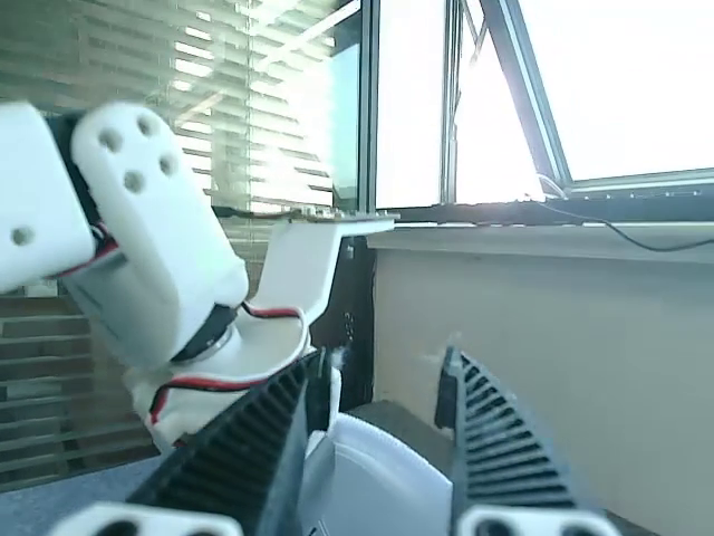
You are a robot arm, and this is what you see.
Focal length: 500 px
Pixel (538, 67) is at a depth of 908 mm.
Looking through the camera, pixel (356, 174) is about 784 mm away.
Pixel (615, 107) is farther from the camera than pixel (165, 375) by 680 mm.
